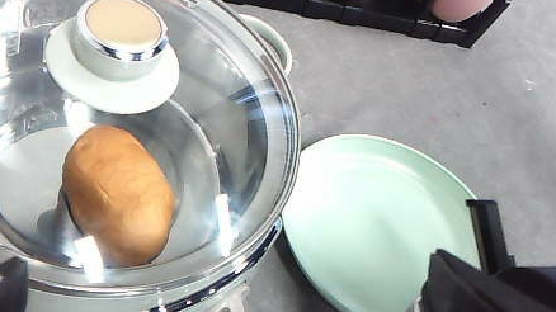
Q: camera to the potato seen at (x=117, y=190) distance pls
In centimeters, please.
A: 33.9 centimeters.
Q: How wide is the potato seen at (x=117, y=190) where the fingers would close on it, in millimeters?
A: 83 millimeters.
